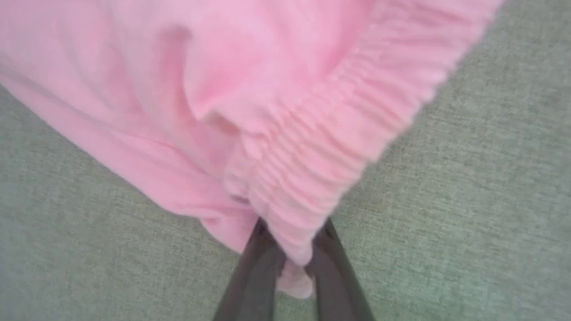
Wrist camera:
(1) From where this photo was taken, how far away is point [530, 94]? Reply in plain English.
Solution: 9.3 centimetres.
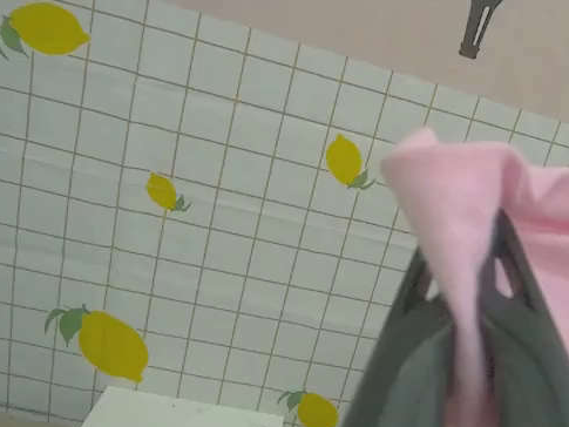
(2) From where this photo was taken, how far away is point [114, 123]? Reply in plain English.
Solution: 64.2 centimetres.
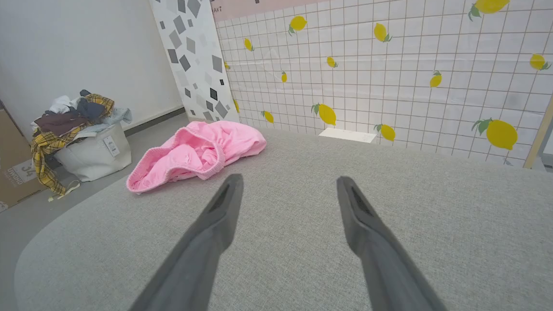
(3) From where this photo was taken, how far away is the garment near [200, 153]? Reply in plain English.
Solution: 42.2 centimetres.
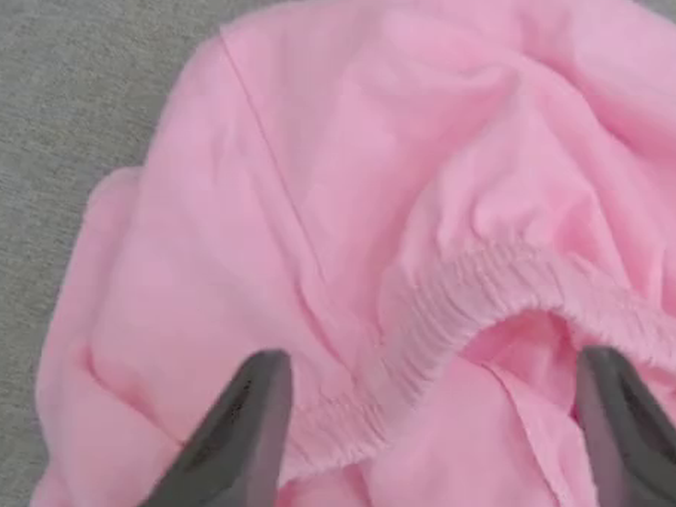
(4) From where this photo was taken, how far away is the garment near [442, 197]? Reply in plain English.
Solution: 16.0 centimetres.
